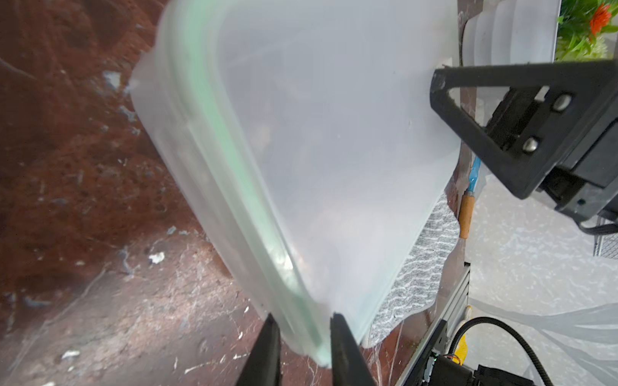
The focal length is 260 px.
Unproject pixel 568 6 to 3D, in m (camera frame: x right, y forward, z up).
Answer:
(0.347, 0.334, 0.234)

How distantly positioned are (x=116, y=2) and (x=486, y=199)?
72.4 cm

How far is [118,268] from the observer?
0.360ft

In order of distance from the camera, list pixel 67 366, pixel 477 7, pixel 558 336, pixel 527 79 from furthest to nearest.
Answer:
pixel 558 336 > pixel 477 7 > pixel 527 79 > pixel 67 366

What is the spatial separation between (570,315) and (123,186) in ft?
2.678

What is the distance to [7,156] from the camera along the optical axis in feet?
0.272

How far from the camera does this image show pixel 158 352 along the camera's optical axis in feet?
0.413

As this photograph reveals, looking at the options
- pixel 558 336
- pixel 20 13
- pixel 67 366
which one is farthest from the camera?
pixel 558 336

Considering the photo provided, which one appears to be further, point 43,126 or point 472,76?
point 472,76

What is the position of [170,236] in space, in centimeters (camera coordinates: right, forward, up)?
(-6.7, 12.3, -1.9)

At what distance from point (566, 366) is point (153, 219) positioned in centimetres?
86.4

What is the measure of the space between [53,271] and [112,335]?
3.6 cm

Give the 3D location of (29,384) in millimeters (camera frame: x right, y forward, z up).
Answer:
(-102, 94, -65)

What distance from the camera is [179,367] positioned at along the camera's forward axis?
0.135 meters

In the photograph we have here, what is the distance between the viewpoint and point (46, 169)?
0.295 feet

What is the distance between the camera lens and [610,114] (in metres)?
0.111

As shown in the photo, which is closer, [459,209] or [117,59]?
[117,59]

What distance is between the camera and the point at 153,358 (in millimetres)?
125

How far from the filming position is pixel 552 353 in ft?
1.933

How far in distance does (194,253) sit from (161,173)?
0.138ft

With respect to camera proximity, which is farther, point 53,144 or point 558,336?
point 558,336

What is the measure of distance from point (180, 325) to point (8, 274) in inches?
2.72

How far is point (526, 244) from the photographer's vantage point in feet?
1.900
